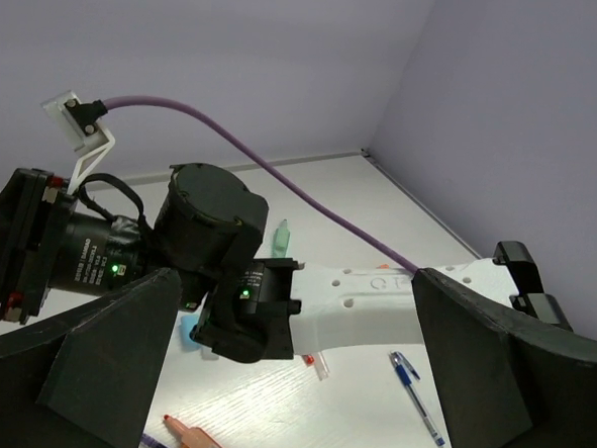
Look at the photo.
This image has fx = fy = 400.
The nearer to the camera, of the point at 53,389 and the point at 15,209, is the point at 53,389.
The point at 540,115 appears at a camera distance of 73.7 centimetres.
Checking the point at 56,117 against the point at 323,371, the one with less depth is the point at 56,117.
